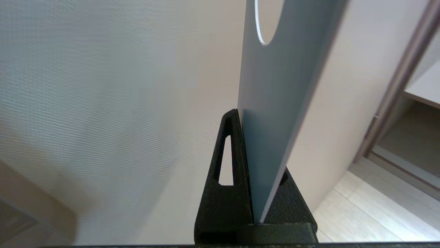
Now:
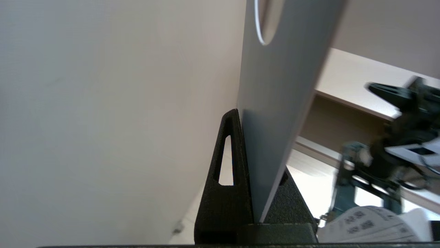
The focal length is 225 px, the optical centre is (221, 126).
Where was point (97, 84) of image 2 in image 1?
[201, 146]
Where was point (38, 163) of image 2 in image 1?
[132, 234]
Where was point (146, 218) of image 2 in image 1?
out of view
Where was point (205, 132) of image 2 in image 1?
[316, 172]
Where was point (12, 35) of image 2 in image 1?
[113, 113]
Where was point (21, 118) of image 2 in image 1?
[118, 195]
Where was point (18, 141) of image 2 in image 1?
[114, 216]
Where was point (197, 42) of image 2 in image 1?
[328, 74]
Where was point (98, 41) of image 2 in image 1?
[209, 99]
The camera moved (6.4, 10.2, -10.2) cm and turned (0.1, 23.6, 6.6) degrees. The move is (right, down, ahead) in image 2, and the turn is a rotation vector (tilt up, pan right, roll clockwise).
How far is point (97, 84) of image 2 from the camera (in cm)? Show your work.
Same point in image 1: (201, 146)
Lens distortion: small
Corrected for the turn = (201, 146) rotated by (-0.1, -23.6, -6.6) degrees = (101, 157)
Shift in y = 157 - 84 = 73 px
Pixels from centre = 157 - 126 = 31 px
Depth = (focal length · move down - pixels from centre · move ahead) / shift = (225 · 10.2 - 31 · (-10.2)) / 73 = (2295 - (-316.2)) / 73 = 2611.2 / 73 = 35.8 cm
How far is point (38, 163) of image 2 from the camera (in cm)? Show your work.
Same point in image 1: (132, 234)
Lens distortion: small
Corrected for the turn = (132, 234) rotated by (-0.1, -23.6, -6.6) degrees = (15, 286)
Shift in y = 286 - 163 = 123 px
Pixels from centre = 286 - 126 = 160 px
Depth = (focal length · move down - pixels from centre · move ahead) / shift = (225 · 10.2 - 160 · (-10.2)) / 123 = (2295 - (-1632)) / 123 = 3927 / 123 = 31.9 cm
